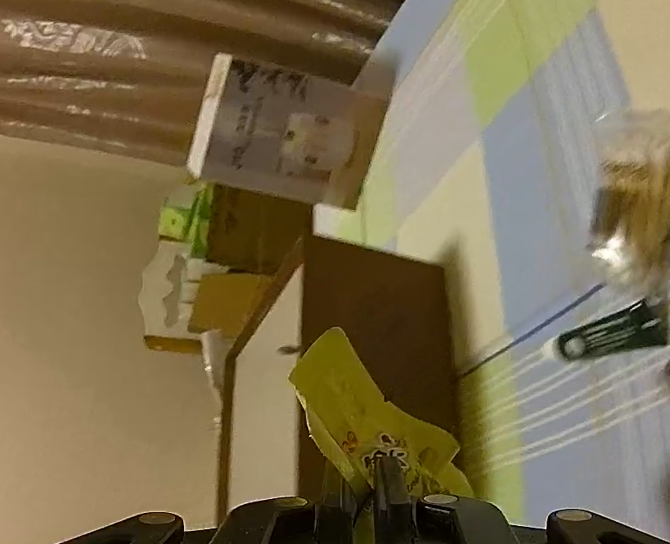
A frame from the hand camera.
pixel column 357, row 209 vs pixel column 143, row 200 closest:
Pixel column 357, row 209.
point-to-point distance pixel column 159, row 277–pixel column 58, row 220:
0.5m.
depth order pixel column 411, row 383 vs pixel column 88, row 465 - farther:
Pixel column 88, row 465.
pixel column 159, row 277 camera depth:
1.8m.
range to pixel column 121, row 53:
1.7m.
